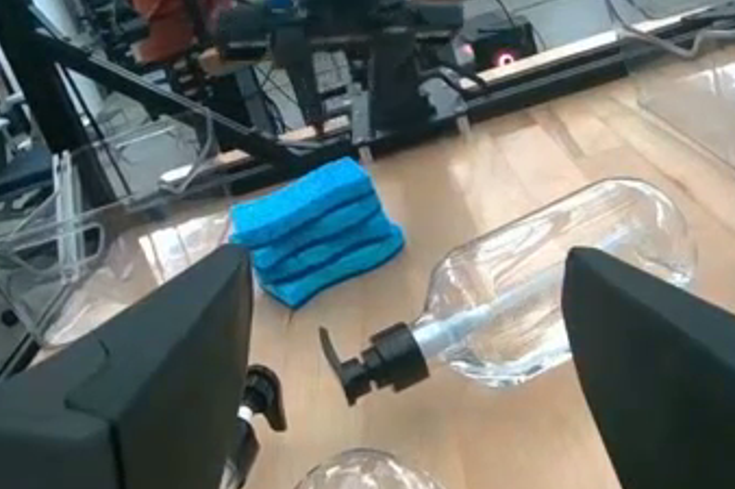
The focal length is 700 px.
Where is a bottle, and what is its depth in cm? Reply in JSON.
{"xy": [488, 327], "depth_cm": 35.5}
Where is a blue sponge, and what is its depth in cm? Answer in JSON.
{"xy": [333, 183], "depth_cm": 51.6}
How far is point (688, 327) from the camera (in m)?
0.077
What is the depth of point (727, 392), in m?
0.069
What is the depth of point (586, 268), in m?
0.098
